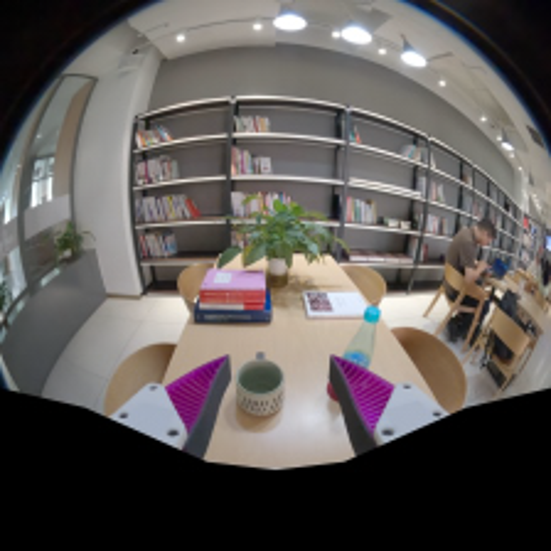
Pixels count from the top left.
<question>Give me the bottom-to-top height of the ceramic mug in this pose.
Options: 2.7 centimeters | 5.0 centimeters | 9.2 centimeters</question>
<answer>9.2 centimeters</answer>
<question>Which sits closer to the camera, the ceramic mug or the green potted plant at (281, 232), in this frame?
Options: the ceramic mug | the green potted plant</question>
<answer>the ceramic mug</answer>
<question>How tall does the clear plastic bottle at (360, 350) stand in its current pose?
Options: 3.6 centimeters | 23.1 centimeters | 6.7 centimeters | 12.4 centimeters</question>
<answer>23.1 centimeters</answer>
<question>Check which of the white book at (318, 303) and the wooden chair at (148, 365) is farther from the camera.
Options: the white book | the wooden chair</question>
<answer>the white book</answer>
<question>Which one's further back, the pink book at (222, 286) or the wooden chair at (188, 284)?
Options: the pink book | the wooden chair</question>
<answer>the wooden chair</answer>
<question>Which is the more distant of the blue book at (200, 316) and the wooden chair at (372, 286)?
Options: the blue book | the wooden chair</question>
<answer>the wooden chair</answer>
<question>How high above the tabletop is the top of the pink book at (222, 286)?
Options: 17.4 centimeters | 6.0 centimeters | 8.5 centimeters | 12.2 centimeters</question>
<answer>12.2 centimeters</answer>
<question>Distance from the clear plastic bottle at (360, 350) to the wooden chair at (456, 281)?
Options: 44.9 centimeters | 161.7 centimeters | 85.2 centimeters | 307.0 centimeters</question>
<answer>161.7 centimeters</answer>
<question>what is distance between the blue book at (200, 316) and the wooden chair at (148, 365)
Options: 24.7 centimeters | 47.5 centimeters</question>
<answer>24.7 centimeters</answer>
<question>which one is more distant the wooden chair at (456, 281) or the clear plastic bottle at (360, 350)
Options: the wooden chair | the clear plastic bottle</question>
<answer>the wooden chair</answer>
